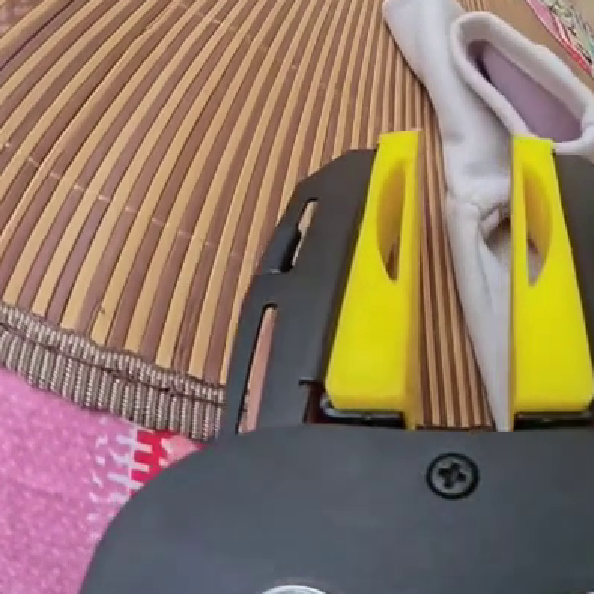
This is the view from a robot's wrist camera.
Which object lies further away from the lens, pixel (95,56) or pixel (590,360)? pixel (95,56)
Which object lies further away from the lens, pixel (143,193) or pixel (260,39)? pixel (260,39)
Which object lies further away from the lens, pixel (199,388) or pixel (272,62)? pixel (272,62)
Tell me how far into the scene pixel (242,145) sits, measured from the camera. about 16cm
